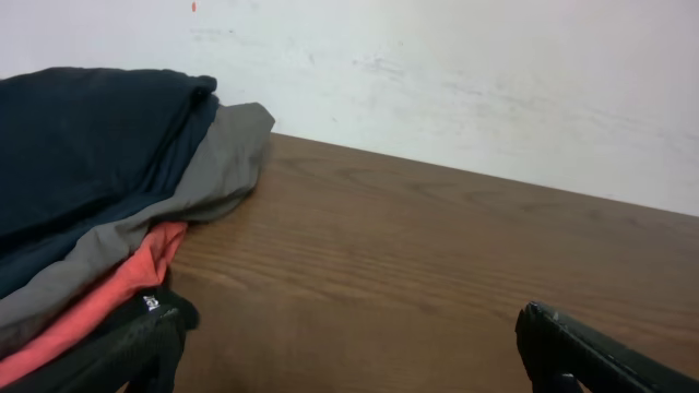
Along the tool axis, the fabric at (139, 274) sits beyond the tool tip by 13.0 cm.
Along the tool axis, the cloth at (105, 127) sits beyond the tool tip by 27.4 cm.
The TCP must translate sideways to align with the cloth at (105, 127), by 24.7 cm left.
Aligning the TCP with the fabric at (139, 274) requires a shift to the left.
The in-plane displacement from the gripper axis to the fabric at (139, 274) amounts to 15.1 cm left and 8.8 cm down.
